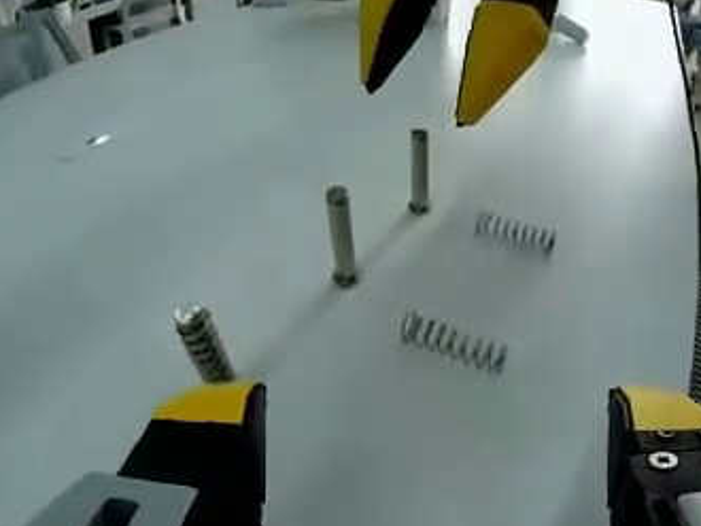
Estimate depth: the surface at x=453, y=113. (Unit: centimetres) 42.8
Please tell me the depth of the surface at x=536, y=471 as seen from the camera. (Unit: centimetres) 15.7
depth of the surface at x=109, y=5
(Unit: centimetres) 241.5
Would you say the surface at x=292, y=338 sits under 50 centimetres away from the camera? yes
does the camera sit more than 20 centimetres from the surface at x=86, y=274 yes
